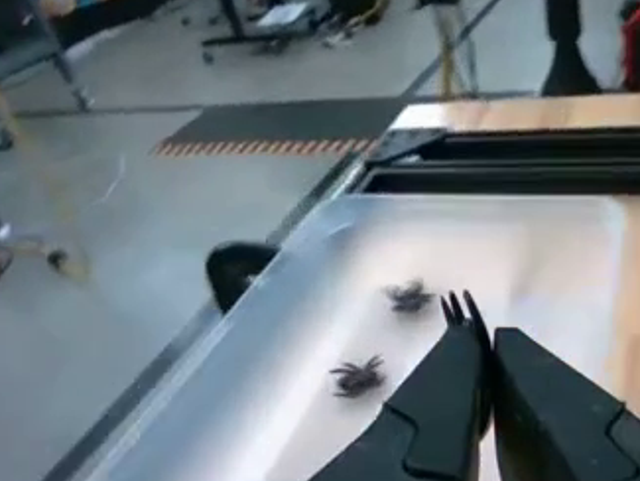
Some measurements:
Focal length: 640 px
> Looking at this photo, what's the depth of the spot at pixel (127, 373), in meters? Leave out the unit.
1.882
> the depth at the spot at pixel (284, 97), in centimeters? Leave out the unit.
345.1
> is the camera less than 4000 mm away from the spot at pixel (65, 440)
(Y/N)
Y.
